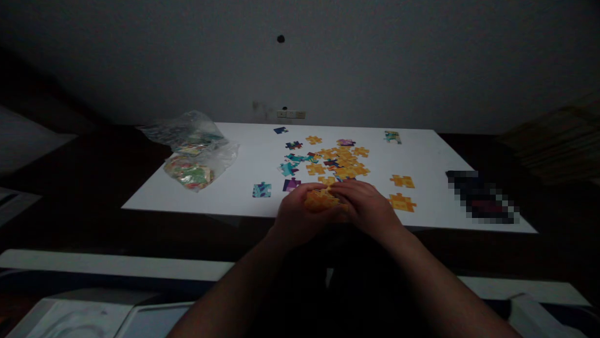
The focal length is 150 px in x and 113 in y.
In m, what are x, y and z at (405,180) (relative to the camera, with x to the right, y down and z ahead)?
(0.278, 0.039, 0.416)

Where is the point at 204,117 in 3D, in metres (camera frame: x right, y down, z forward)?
(-0.230, -0.165, 0.345)

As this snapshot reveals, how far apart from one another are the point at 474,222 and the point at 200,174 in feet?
2.155

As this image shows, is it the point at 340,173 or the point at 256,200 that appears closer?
the point at 256,200

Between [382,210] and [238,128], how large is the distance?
0.558 m

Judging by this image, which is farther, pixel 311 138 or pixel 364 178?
pixel 311 138

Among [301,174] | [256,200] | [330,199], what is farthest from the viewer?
[301,174]

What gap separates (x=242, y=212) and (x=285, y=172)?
0.166m

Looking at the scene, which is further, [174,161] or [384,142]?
[384,142]

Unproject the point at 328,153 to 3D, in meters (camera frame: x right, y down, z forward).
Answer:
(0.089, -0.066, 0.474)

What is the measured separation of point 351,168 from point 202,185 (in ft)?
1.321

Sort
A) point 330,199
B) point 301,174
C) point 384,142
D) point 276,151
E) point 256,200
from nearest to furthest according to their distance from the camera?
point 330,199, point 256,200, point 301,174, point 276,151, point 384,142

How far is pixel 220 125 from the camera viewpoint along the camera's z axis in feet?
1.870

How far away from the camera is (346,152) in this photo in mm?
478

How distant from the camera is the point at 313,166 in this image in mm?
434

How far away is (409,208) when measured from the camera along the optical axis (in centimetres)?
36.1

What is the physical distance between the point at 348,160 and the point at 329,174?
0.287 ft

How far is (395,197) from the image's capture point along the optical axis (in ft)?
1.248

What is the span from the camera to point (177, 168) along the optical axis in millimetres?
356

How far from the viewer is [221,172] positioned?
40.6cm

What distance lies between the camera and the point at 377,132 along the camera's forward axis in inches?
21.95

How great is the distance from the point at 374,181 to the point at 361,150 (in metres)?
0.145

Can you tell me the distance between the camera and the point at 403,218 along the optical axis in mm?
338
